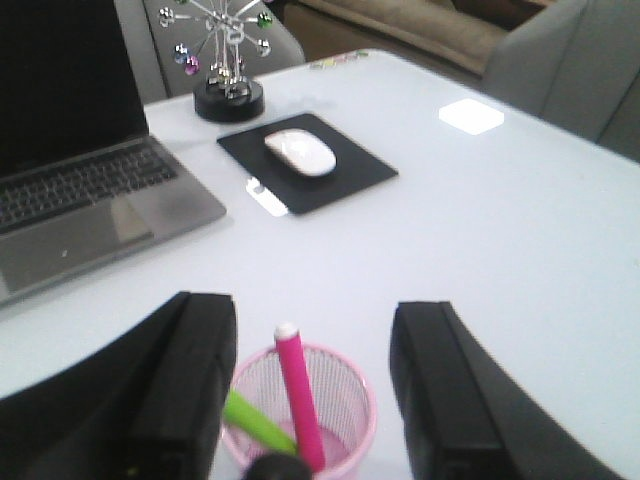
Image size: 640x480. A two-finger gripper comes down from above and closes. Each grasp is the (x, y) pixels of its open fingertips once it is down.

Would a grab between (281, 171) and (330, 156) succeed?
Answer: Yes

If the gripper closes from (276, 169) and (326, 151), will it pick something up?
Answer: Yes

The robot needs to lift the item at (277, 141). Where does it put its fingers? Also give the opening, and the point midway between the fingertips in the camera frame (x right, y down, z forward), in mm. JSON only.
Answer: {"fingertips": [[276, 171], [339, 163]], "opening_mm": 84, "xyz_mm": [-16, -65, 624]}

